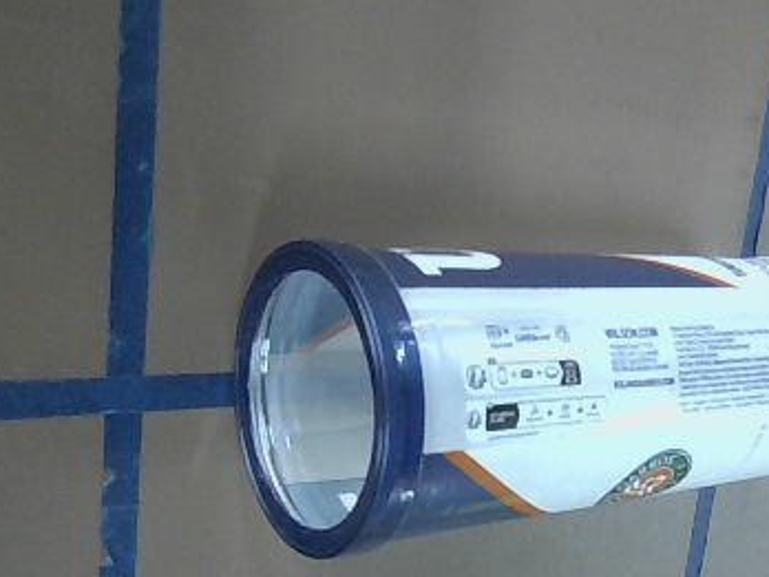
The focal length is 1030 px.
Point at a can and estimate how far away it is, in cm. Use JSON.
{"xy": [425, 390], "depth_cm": 23.1}
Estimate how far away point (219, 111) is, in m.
0.26
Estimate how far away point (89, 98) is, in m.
0.24
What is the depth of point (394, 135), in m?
0.29
